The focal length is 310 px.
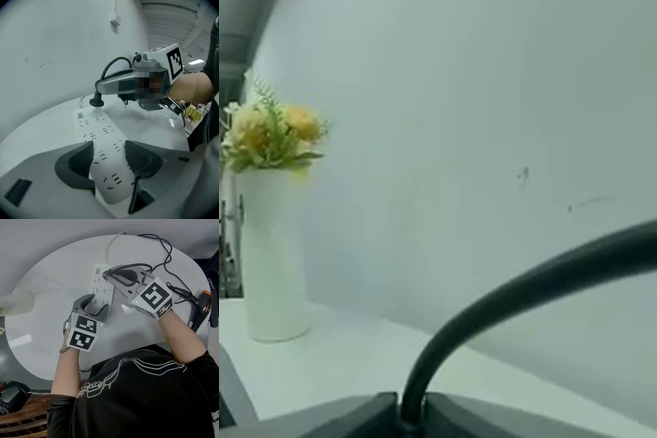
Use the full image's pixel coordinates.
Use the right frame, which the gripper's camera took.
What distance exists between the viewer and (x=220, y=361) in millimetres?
150

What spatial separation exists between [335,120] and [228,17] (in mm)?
2583

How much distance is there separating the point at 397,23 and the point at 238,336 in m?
0.614

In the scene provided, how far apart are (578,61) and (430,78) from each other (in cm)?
24.7

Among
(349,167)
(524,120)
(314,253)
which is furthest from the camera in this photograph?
(314,253)

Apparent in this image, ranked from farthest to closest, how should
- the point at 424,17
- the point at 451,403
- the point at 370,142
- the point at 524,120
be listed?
the point at 370,142 > the point at 424,17 > the point at 524,120 > the point at 451,403

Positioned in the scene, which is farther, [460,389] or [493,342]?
[493,342]

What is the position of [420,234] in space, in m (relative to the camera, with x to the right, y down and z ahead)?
(-0.028, 0.025, 0.507)

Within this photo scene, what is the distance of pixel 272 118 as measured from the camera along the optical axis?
0.364 meters

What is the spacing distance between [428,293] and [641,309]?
1.026 ft

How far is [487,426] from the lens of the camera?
0.269ft

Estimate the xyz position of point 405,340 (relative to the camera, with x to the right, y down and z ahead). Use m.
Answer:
(-0.044, 0.172, 0.420)

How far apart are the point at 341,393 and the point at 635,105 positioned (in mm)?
391

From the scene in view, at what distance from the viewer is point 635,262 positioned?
0.164ft

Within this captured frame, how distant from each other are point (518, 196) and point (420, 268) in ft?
0.715

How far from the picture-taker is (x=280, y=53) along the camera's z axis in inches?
54.96

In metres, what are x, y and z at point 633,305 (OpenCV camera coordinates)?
(0.178, 0.075, 0.258)

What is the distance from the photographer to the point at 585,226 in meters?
0.298

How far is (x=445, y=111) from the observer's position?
45.4cm

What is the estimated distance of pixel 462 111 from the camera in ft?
1.405

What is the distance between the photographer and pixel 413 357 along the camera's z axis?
36.7 centimetres

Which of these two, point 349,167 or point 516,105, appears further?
point 349,167

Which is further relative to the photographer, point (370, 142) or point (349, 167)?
point (349, 167)
